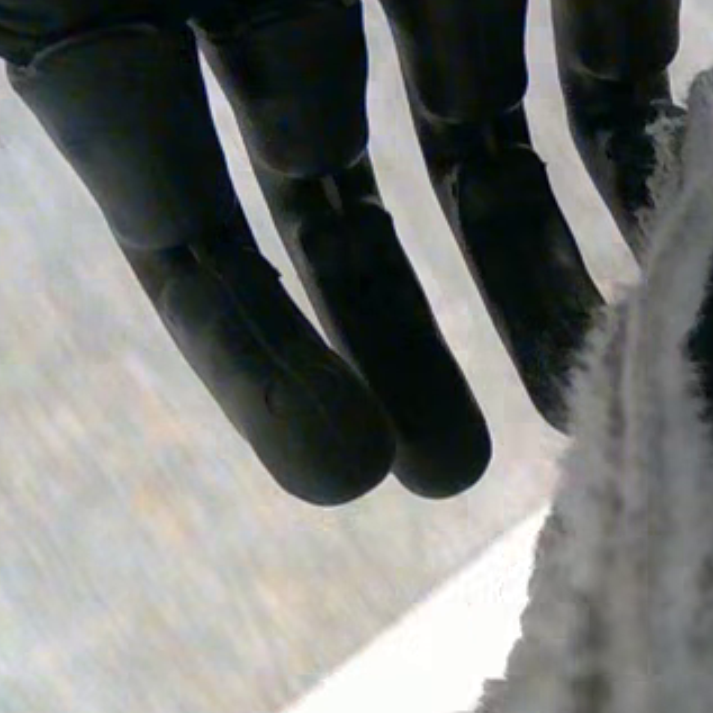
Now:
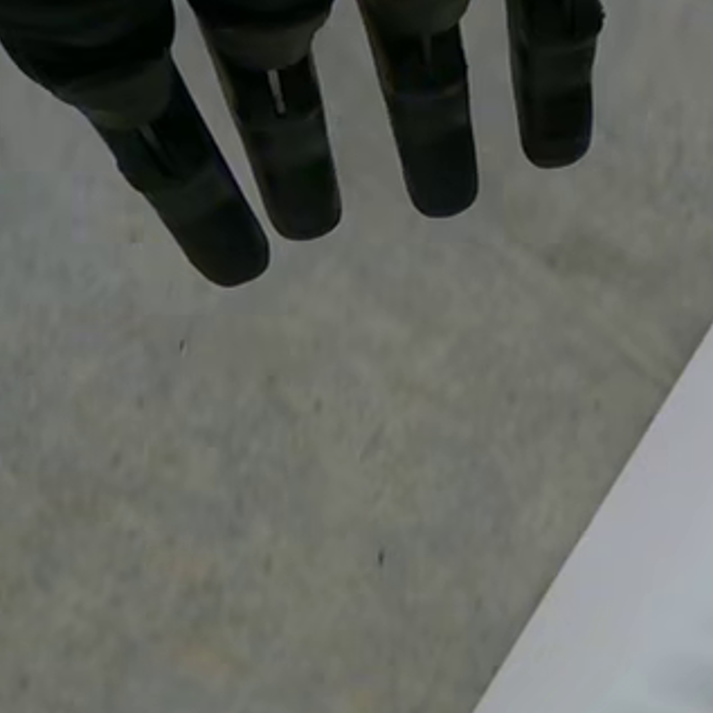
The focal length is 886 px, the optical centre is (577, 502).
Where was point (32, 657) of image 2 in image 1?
[15, 461]
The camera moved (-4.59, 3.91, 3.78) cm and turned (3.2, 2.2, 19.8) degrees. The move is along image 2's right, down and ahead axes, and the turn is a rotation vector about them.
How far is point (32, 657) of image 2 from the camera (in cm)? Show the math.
Same point in image 1: (15, 461)
Lens distortion: small
Corrected for the turn = (15, 461) rotated by (-3.2, -2.2, -19.8) degrees = (-8, 714)
Parallax in y = 714 − 657 = 57 px
Pixels from centre = 714 − 502 = 212 px
Depth = (focal length × move down − pixels from centre × move ahead) / parallax = (886 × 3.91 − 212 × 3.78) / 57 = (3464.26 − 801.36) / 57 = 2662.9 / 57 = 46.7 cm
